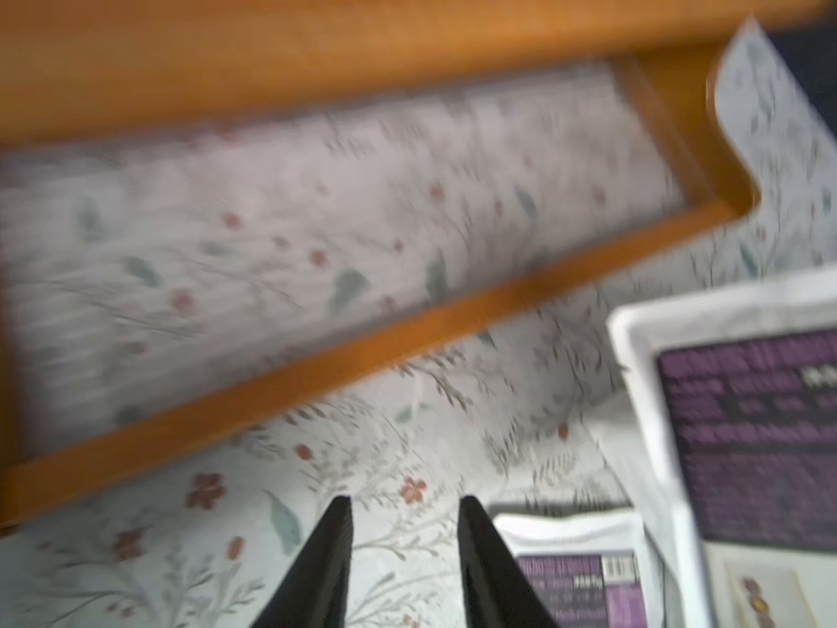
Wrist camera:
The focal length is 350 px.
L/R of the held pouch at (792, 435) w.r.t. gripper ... Right.
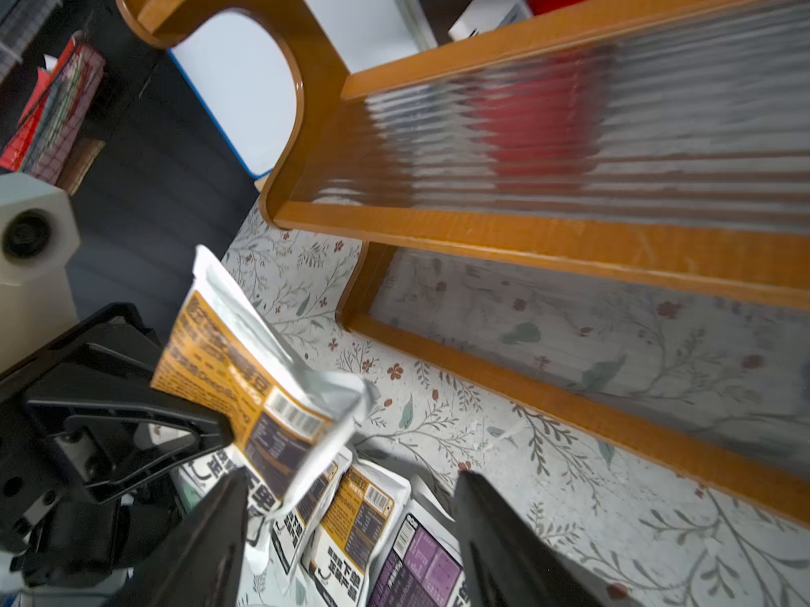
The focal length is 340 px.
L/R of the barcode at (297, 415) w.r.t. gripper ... Left.
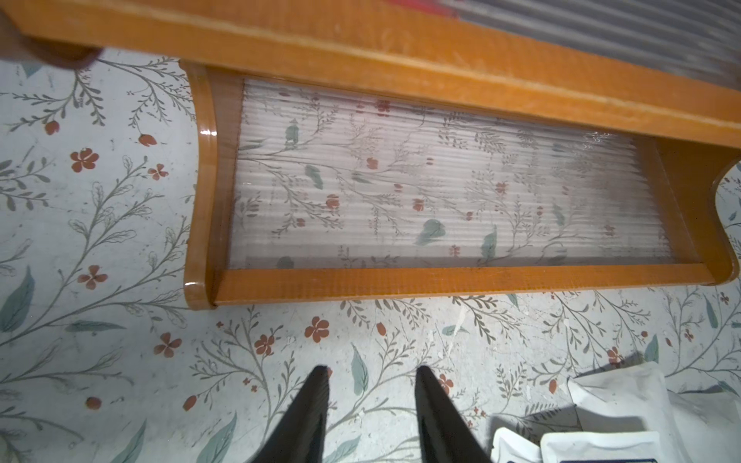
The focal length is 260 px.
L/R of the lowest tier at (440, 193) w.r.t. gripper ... Right.
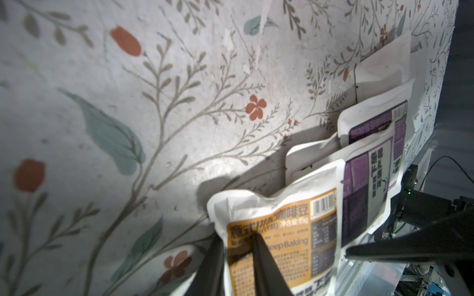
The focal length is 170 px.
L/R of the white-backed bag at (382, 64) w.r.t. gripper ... Right.
